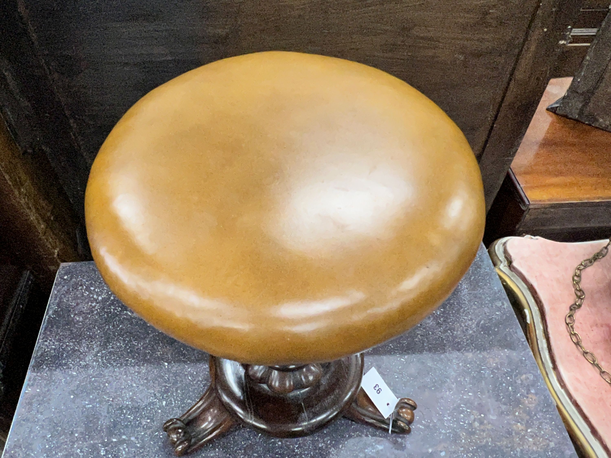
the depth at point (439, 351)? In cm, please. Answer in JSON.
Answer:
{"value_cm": 97.9}
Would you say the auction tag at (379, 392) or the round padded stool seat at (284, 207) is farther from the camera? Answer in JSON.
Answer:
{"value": "auction tag"}
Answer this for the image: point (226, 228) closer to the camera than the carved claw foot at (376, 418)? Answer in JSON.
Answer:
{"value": true}
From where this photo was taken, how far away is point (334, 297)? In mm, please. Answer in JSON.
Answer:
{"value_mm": 533}
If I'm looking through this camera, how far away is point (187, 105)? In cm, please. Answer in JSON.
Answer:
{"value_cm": 63.0}
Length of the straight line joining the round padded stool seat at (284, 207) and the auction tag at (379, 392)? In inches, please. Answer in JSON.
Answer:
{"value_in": 17.6}
